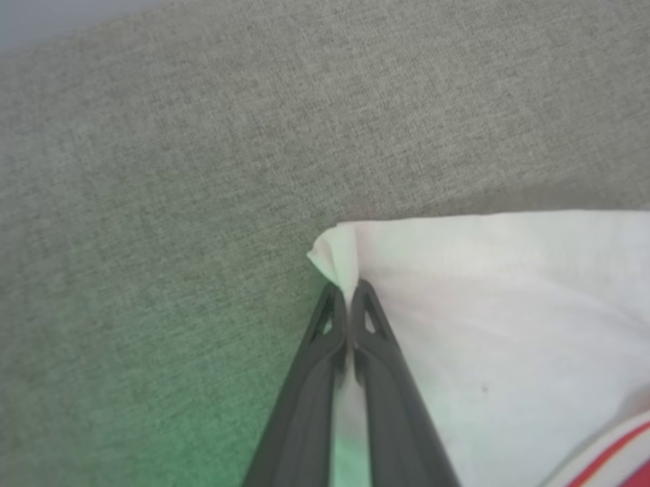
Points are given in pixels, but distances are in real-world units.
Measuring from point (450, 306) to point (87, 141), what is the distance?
124 mm

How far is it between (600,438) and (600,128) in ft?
0.34

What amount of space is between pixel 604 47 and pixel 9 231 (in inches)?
8.29

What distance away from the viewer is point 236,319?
10.1cm

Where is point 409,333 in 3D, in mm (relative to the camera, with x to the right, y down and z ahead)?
(25, 27, 98)

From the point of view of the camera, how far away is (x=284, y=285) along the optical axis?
0.334ft

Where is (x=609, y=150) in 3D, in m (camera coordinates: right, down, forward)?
(0.101, -0.033, 0.106)

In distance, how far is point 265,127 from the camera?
108 millimetres

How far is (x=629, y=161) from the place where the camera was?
105 millimetres

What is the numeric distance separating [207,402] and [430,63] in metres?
0.13

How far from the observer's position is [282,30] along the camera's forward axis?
0.366 feet

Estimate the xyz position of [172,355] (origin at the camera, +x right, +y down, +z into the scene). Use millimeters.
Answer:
(-44, 32, 100)

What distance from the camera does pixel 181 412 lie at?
0.328 feet

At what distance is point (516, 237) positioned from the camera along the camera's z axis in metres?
0.10

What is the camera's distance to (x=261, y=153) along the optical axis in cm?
10.7

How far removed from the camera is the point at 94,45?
10.8cm

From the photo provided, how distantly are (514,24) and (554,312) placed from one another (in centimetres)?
10.2
